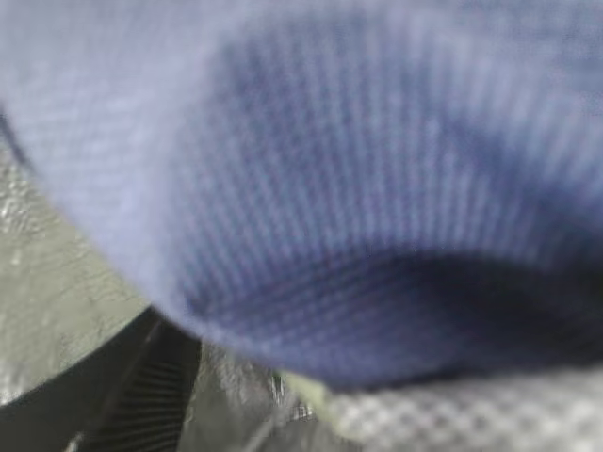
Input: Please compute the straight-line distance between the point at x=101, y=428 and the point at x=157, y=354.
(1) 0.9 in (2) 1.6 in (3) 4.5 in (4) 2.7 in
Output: (1)
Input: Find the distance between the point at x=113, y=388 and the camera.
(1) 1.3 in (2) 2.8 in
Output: (2)
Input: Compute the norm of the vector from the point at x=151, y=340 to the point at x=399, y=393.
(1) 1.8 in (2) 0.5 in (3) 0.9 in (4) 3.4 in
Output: (1)
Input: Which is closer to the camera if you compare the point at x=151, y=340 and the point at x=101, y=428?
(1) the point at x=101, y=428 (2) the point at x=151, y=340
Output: (1)
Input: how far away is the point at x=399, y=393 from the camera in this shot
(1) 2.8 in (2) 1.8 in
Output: (1)
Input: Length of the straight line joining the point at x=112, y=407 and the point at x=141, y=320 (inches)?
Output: 1.1 in.
